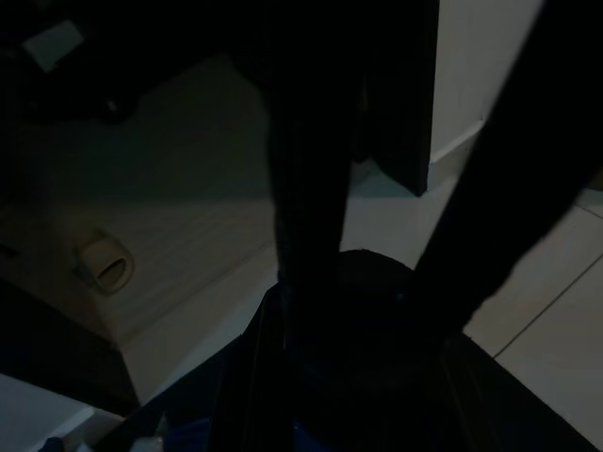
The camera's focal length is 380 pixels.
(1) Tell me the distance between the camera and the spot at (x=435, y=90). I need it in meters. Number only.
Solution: 0.721
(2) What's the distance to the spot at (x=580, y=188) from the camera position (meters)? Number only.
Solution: 0.046
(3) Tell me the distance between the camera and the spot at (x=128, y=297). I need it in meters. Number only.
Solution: 0.903
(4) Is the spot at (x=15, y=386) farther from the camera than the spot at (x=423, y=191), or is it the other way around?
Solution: spot at (x=423, y=191)
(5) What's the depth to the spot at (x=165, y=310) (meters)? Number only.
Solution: 0.858
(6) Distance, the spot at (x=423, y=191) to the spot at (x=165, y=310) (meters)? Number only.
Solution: 0.663
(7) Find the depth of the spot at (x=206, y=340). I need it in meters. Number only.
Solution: 0.792
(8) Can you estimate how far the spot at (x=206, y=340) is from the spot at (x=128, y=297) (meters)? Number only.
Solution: 0.251
